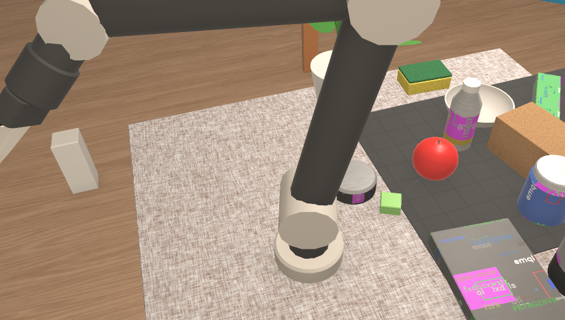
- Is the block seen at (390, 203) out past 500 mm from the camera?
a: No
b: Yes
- b: Yes
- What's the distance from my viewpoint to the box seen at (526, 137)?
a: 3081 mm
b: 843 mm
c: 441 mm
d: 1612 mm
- b: 843 mm
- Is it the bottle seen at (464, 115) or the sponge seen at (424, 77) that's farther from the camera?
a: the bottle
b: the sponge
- b: the sponge
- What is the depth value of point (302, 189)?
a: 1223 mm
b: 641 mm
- b: 641 mm
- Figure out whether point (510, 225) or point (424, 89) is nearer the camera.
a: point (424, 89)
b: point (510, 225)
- b: point (510, 225)
